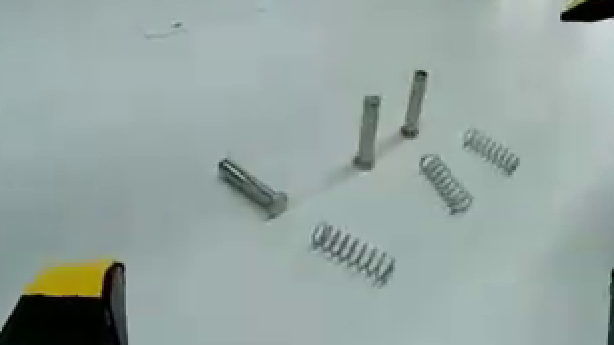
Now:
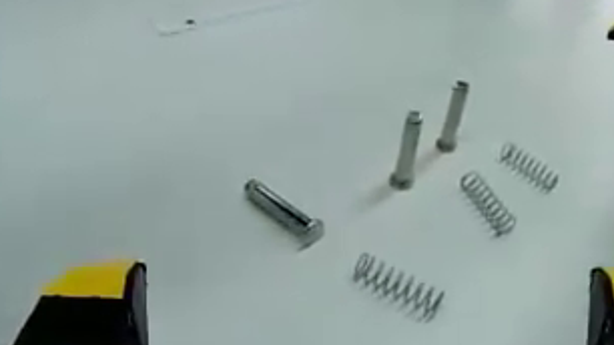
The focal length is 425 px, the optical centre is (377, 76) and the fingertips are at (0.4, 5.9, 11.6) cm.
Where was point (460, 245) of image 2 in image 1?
[416, 220]
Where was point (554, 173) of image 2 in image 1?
[515, 157]
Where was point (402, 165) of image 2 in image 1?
[364, 147]
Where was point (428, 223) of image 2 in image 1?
[387, 200]
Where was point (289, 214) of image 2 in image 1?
[256, 188]
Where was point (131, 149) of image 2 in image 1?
[115, 136]
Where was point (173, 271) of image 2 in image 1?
[149, 241]
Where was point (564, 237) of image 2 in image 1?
[522, 215]
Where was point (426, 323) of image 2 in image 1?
[378, 287]
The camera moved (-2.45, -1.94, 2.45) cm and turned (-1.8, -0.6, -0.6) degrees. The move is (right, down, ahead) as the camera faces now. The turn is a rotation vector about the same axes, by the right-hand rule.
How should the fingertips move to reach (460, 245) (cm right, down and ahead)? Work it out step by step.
Match in image 1: (416, 220)
Lens distortion: too large to triangulate
Depth ~ 25.2 cm
Right of the camera ~ 5.3 cm
Down from the camera ~ 10.8 cm
Offset = (right, down, depth) - fingertips = (5.3, 10.8, 25.2) - (0.4, 5.9, 11.6) = (4.9, 4.9, 13.6) cm
Would the fingertips close on that exact spot? no
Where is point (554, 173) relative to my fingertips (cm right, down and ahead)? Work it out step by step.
Match in image 1: (515, 157)
Lens distortion: too large to triangulate
Depth ~ 32.1 cm
Right of the camera ~ 14.5 cm
Down from the camera ~ 8.0 cm
Offset = (right, down, depth) - fingertips = (14.5, 8.0, 32.1) - (0.4, 5.9, 11.6) = (14.1, 2.1, 20.5) cm
Would the fingertips close on that exact spot? no
